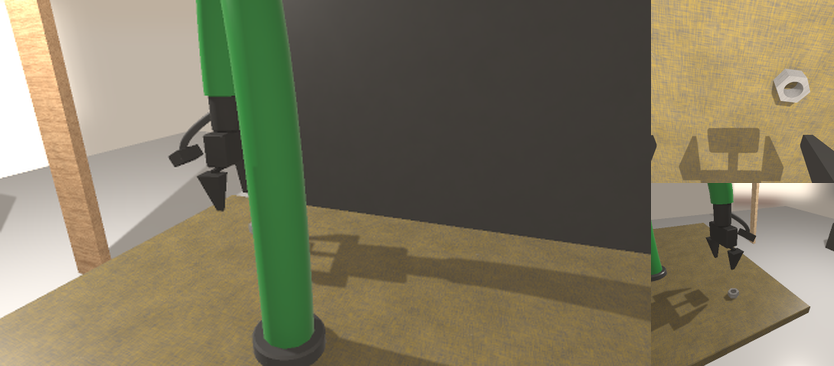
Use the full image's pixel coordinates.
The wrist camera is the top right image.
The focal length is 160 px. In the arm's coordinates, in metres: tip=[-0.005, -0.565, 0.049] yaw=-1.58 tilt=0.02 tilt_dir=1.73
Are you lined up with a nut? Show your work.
Nut: at (794, 91)
Going straight down, the gripper lands at: (732, 74)
Gap right in the picture ~ 0.071 m
Gap up in the picture ~ -0.018 m
Picture right, in the arm's axes = (cos(yaw), sin(yaw)) = (cos(-1.58), sin(-1.58)) = (-0.009, -1.000)
Picture up, in the arm's axes = (-sin(yaw), cos(yaw)) = (1.000, -0.009)
Move = gap right * picture right + gap up * picture up = 0.071 * (-0.009, -1.000) + (-0.018) * (1.000, -0.009) = (-0.019, -0.071) m
Target = tip + move = (-0.005, -0.565) + (-0.019, -0.071) = (-0.024, -0.636) m
Length of the move = sqrt((-0.019)**2 + (-0.071)**2) = 0.073 m
Lined up (within 0.02 m)? 0.073 >= 0.02, so no
